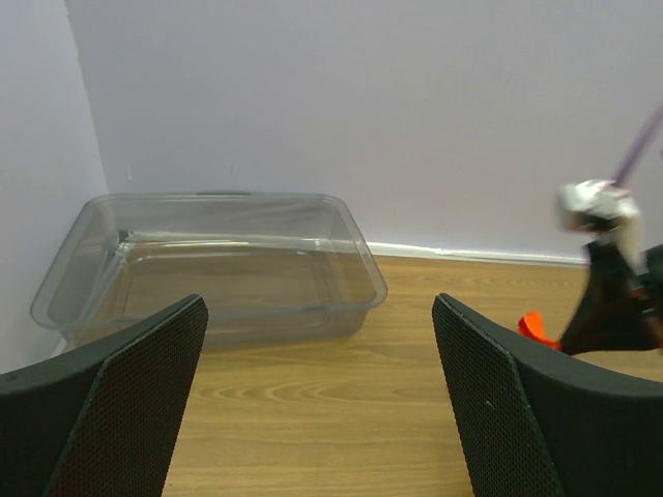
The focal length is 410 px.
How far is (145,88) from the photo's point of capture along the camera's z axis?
0.614 metres

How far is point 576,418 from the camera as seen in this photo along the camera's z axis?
0.204 ft

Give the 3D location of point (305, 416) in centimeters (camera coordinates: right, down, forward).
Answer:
(-3.5, 19.0, 47.3)

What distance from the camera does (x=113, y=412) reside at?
8.8cm

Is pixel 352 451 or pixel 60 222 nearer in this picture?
pixel 352 451

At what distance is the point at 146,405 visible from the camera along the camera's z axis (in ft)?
0.338

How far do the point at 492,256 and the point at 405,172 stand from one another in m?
0.261

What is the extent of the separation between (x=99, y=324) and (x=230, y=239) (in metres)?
0.317

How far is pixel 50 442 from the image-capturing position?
6.9 centimetres

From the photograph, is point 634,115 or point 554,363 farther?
point 634,115

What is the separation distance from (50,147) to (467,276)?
0.680 m

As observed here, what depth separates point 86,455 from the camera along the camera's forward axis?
0.079 meters

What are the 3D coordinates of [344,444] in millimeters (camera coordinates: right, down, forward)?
(11, 213, 451)

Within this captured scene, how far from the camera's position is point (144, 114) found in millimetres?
635

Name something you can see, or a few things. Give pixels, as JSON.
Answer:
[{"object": "orange t-shirt", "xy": [532, 326]}]

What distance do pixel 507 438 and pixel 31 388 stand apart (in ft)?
0.301

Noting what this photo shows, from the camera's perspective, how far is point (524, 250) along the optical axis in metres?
0.842
